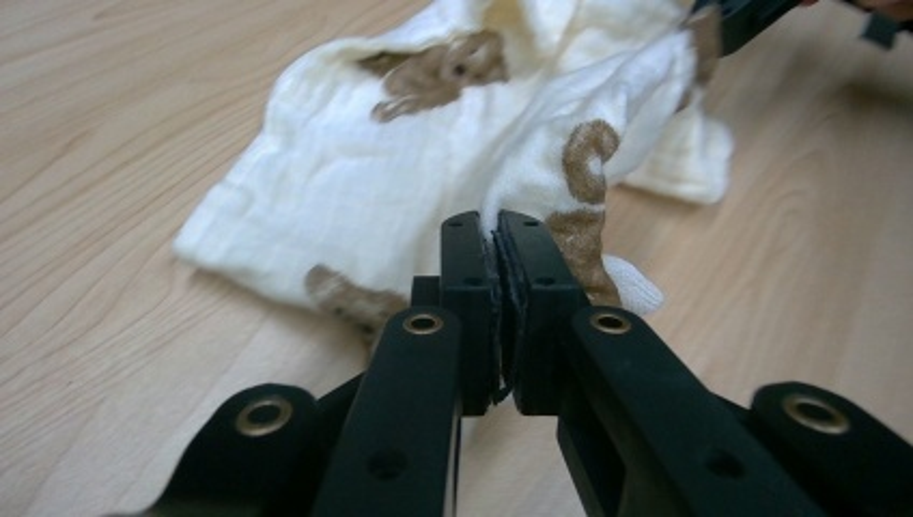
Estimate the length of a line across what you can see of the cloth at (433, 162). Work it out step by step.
Physical size ≈ 22.3 cm
Edges: (227, 174), (730, 146)
Size in the image = √((730 - 227)² + (174 - 146)²) = 504 px
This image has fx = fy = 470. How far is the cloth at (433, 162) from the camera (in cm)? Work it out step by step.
Distance from the camera = focal length · physical size / size in the image = 470 · 22.3 / 504 = 20.8 cm
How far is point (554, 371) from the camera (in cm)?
8.4
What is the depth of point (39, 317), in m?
0.139
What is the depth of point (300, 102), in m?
0.200
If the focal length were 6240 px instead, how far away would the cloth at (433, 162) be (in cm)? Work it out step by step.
Distance from the camera = focal length · physical size / size in the image = 6240 · 22.3 / 504 = 276.1 cm
